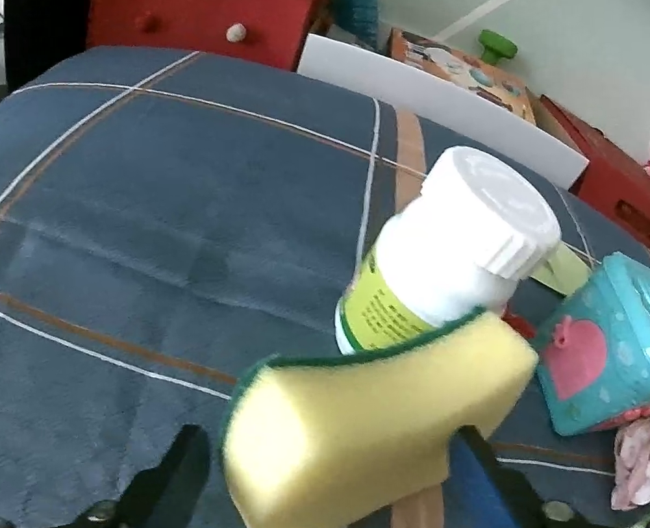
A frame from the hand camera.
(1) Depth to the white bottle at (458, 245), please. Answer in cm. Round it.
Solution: about 12 cm
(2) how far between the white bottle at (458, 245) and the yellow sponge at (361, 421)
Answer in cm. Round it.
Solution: about 6 cm
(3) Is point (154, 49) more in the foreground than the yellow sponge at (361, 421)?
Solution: no
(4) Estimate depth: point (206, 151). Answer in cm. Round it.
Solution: about 24 cm
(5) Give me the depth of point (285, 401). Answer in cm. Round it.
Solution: about 8 cm
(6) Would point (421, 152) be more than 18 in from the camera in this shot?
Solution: no
